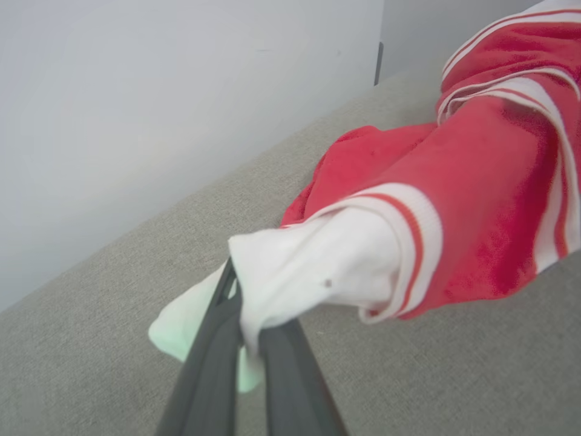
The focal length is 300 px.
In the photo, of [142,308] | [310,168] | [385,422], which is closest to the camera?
[385,422]

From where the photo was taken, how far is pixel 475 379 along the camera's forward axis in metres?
0.201

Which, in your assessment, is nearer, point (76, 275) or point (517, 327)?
point (517, 327)

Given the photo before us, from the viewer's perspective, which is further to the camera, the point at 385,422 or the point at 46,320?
the point at 46,320

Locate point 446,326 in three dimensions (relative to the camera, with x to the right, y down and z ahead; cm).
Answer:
(10.7, 7.5, 22.0)

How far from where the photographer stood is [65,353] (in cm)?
23.2

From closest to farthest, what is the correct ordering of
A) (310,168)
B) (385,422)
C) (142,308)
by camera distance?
1. (385,422)
2. (142,308)
3. (310,168)

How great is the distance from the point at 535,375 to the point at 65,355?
0.346 m

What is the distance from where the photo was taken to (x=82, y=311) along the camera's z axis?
0.255 meters

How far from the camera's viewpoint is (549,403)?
0.191 meters

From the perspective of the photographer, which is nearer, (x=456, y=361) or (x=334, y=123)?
(x=456, y=361)

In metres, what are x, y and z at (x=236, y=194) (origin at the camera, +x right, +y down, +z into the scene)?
(-0.059, -0.026, 0.322)

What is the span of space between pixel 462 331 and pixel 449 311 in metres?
0.015

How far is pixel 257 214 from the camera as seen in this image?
0.985ft

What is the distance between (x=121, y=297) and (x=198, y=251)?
0.081 m

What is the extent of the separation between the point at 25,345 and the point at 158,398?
15.1cm

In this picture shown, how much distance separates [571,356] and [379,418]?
0.427 ft

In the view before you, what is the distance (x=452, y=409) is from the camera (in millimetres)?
192

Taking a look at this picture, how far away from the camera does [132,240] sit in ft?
0.986

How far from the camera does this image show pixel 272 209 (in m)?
0.301

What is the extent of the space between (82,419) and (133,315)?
8.1 cm

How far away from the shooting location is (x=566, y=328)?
0.214m

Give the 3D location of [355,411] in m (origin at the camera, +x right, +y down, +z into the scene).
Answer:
(0.040, 0.122, 0.195)
